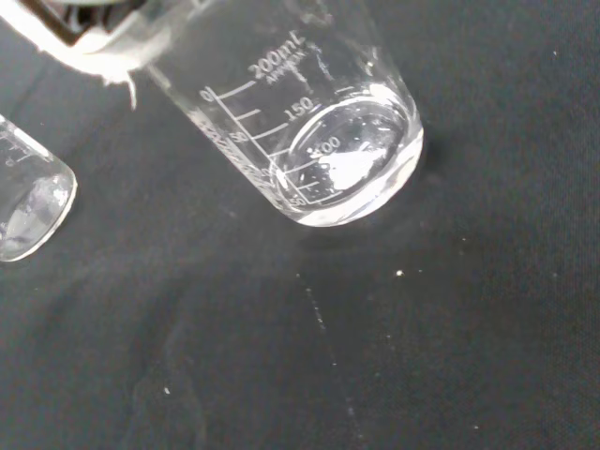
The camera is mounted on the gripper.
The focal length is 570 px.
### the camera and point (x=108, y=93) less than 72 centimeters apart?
yes

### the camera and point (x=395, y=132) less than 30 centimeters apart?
yes

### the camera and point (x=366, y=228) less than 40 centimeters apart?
yes

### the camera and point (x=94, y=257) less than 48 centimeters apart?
yes

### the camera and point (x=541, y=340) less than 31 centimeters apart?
yes

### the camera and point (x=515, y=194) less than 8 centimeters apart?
no

